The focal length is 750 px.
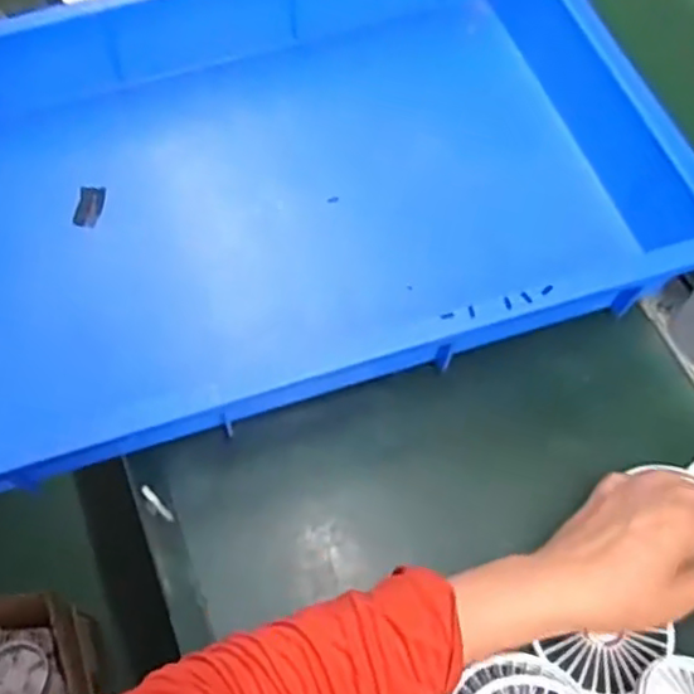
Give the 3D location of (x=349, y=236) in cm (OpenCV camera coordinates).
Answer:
(0.1, -8.6, 60.2)

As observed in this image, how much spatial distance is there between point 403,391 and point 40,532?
2.825 ft

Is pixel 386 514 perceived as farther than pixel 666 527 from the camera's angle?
Yes

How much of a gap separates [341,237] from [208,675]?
34.8 centimetres

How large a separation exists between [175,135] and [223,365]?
21.1 cm

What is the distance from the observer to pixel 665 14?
0.817 m

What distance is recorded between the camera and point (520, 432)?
56.5 centimetres

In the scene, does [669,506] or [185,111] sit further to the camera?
[185,111]

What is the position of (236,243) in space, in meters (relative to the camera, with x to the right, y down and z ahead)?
(-0.090, -0.082, 0.604)

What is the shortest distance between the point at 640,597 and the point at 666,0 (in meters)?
0.662

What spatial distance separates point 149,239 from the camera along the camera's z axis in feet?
1.978

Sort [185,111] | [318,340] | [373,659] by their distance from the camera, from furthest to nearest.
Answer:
1. [185,111]
2. [318,340]
3. [373,659]

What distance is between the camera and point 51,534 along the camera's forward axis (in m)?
1.180

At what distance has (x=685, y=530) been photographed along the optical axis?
1.354ft

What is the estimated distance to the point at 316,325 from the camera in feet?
1.902

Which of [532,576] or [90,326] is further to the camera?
[90,326]

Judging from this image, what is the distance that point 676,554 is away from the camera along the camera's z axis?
406 millimetres

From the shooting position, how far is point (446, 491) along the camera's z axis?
1.830 ft

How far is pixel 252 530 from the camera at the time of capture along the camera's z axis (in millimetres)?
511

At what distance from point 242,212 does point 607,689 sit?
1.406 ft

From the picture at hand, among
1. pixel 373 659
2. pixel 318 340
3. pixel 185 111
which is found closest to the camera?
pixel 373 659

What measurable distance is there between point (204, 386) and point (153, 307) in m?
0.083

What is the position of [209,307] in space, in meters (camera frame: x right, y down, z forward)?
(-0.109, -0.030, 0.589)
